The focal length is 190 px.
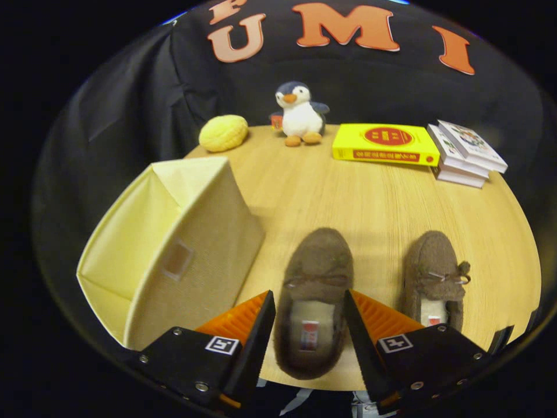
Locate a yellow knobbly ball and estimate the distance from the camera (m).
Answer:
(223,133), 0.529 m

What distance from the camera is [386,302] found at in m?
0.199

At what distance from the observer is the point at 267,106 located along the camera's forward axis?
741mm

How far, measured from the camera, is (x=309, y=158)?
468 mm

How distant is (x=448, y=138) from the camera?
34.4cm

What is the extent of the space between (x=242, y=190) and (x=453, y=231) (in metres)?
0.453

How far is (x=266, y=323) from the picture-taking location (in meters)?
0.103

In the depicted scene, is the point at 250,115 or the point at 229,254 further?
the point at 250,115

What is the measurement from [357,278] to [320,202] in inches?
7.07

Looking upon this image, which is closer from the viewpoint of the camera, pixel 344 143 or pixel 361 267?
pixel 361 267

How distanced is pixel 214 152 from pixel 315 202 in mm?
436

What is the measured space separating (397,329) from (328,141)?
0.541m

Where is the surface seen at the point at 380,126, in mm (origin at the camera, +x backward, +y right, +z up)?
(-451, 286, 284)

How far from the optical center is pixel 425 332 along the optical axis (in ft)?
0.163

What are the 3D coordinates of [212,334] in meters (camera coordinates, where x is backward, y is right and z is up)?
(-0.069, -0.035, -0.068)

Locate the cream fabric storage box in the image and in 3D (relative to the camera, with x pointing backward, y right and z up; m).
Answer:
(203,232), at (-0.182, -0.076, -0.026)

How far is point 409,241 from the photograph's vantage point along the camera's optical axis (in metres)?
0.255

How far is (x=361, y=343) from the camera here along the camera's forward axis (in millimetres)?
70

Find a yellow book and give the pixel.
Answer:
(385, 143)

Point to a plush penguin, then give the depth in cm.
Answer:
(299, 113), 47.3 cm

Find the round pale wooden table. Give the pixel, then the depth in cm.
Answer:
(372, 203), 33.0 cm

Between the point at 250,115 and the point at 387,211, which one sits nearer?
the point at 387,211
